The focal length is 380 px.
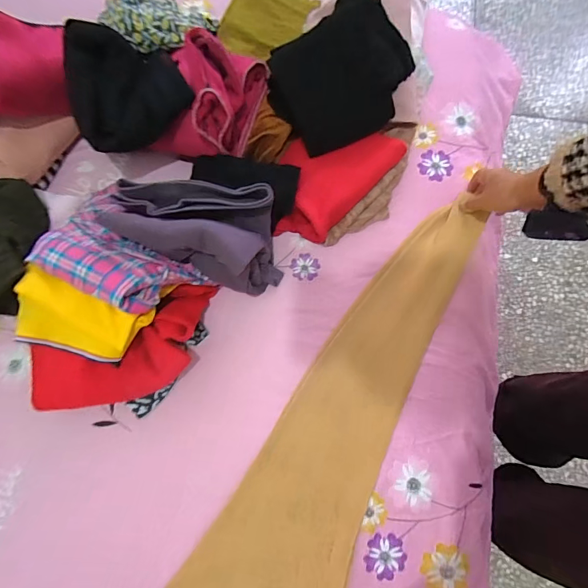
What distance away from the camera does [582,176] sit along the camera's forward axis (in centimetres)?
38.9

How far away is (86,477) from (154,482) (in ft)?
0.303

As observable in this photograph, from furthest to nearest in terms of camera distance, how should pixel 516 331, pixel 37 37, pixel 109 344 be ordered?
1. pixel 516 331
2. pixel 37 37
3. pixel 109 344

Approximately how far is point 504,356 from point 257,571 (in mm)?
908

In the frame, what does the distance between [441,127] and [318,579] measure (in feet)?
2.357

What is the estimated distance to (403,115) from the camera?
0.645 meters

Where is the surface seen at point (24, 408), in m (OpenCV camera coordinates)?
(-0.390, 0.166, 0.555)

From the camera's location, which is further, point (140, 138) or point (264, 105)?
point (264, 105)

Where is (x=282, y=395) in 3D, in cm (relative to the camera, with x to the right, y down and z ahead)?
(-1.7, 15.2, 57.1)

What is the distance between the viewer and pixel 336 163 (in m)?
0.600

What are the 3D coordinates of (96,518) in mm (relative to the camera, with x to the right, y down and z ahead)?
(-270, 307, 524)

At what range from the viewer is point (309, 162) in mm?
596

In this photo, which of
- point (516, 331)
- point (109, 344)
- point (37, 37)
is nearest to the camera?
point (109, 344)

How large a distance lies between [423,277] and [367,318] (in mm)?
115

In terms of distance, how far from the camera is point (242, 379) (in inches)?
22.64

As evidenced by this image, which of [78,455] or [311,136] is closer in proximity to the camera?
[78,455]

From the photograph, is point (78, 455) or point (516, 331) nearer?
point (78, 455)

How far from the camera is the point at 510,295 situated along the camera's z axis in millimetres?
1157

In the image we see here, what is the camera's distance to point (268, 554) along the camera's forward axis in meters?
0.510

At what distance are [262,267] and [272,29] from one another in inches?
17.76

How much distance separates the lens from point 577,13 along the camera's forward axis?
136.8 centimetres

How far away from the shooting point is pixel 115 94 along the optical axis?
0.519 meters

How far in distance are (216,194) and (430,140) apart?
39.2cm
